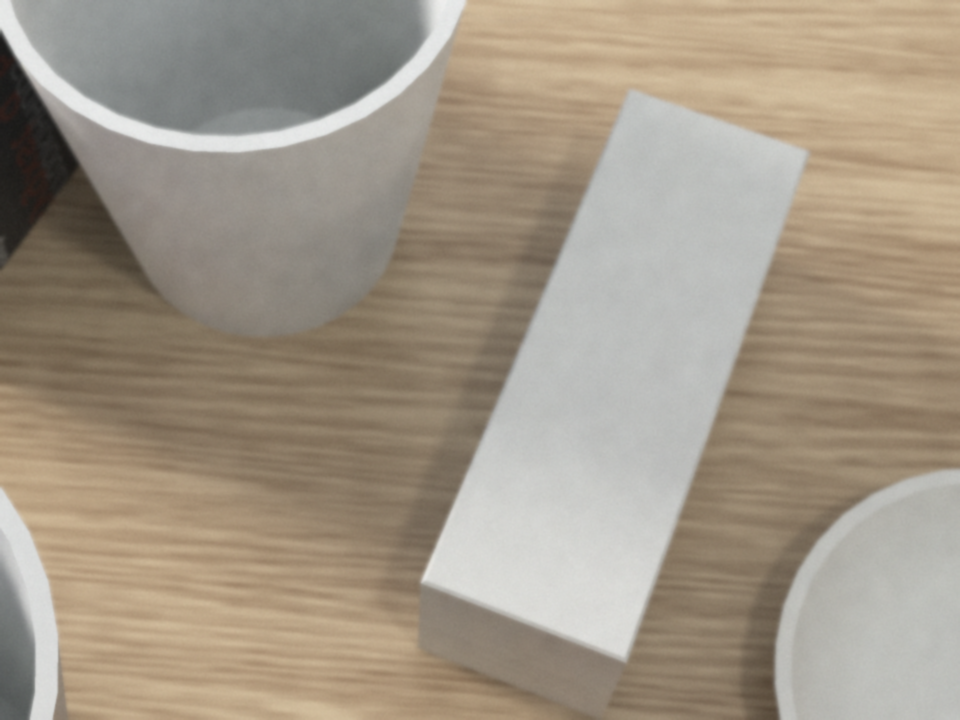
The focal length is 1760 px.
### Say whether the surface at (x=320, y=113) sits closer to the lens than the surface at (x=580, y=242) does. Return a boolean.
False

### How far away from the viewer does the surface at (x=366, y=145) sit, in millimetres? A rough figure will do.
300 millimetres.

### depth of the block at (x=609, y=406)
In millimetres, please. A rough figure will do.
325 millimetres.

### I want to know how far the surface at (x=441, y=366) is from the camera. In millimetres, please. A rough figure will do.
374 millimetres.

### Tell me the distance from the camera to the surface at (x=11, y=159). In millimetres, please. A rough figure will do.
358 millimetres.

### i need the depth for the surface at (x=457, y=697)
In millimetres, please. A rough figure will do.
344 millimetres.

